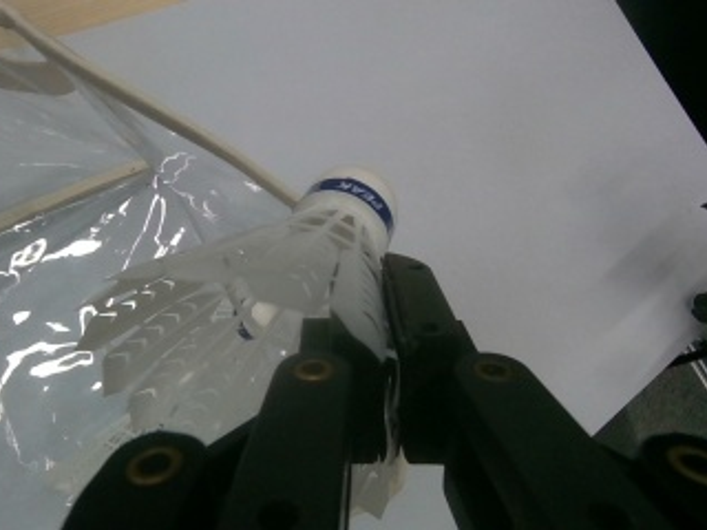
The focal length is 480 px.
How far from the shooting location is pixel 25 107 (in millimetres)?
329

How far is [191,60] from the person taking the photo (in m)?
0.379

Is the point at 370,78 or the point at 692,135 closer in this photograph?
the point at 370,78

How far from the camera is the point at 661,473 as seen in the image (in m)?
0.056

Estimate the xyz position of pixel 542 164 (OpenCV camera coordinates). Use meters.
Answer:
(0.186, -0.099, 0.482)

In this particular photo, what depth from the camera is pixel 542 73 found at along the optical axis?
0.507m

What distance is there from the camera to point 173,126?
16.0 centimetres

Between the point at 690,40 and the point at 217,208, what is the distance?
0.611m

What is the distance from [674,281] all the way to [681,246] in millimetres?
42

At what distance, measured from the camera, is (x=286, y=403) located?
6.5cm

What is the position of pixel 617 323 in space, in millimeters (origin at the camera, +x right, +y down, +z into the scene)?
(254, 57, 474)

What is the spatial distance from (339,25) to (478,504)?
17.58 inches

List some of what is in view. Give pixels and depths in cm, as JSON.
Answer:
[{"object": "cream handle", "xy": [135, 100], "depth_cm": 15.5}]

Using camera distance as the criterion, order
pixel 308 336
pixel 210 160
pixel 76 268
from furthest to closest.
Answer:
1. pixel 210 160
2. pixel 76 268
3. pixel 308 336

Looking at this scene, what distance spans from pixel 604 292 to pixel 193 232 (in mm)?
387

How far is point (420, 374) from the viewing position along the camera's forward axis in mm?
77

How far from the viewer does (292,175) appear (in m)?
0.390

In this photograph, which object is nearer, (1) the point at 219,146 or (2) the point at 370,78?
(1) the point at 219,146
